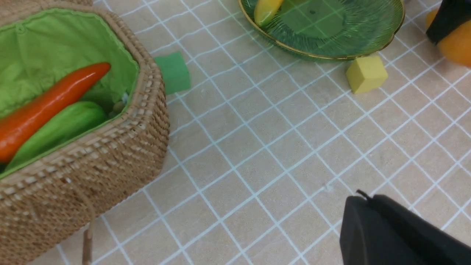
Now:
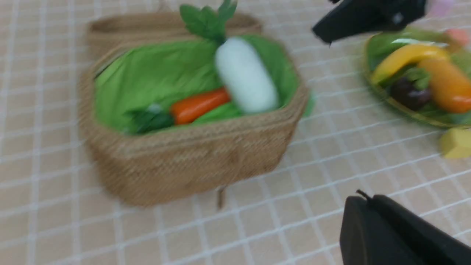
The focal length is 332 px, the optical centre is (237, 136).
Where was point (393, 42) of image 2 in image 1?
out of view
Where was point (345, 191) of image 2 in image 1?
[252, 171]
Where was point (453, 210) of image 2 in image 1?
[375, 154]
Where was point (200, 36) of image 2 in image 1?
out of view
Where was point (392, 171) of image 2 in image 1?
[301, 129]
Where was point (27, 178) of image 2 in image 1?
out of view
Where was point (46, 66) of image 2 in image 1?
out of view
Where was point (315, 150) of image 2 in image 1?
[208, 130]
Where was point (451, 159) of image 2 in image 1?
[362, 92]
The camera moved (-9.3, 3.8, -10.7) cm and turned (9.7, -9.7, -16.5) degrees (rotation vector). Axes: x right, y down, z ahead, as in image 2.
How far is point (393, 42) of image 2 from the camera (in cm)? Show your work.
In image 1: out of view, so can't triangulate
Estimated depth ≈ 64.0 cm
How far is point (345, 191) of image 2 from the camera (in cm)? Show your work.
In image 1: (252, 171)
Lens distortion: small
Corrected for the turn = (252, 171) rotated by (-9.7, 9.7, 16.5) degrees = (291, 241)
Shift in x = 291 - 345 = -54 px
Pixels from centre = 291 - 237 = 54 px
Depth = (focal length × move right - pixels from centre × move ahead) / shift = (332 × (-9.3) - 54 × (-10.7)) / (-54) = (-3087.6 - (-577.8)) / (-54) = -2509.8 / (-54) = 46.5 cm
